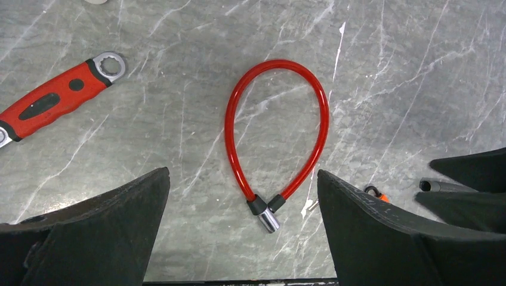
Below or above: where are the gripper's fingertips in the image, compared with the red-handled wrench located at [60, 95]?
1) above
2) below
2

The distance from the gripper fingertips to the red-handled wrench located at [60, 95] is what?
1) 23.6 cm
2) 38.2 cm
1

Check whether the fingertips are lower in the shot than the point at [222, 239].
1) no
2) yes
1

